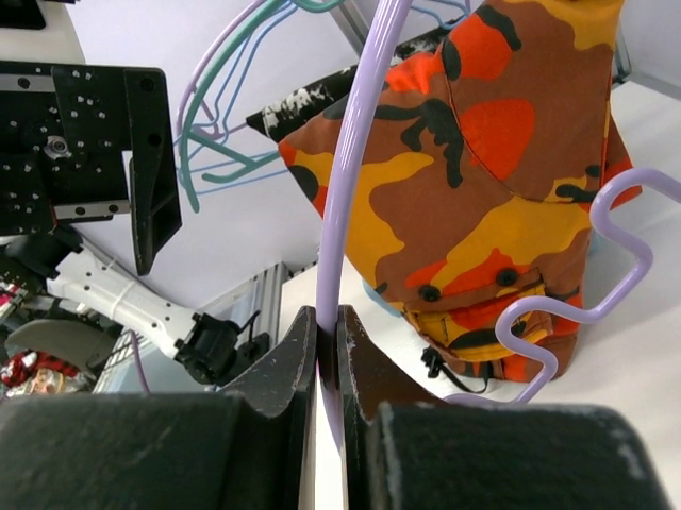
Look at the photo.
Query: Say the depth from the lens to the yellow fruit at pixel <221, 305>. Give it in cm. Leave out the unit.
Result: No yellow fruit visible.
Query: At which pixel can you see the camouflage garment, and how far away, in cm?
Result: <511, 159>, 30.9 centimeters
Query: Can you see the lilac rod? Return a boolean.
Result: True
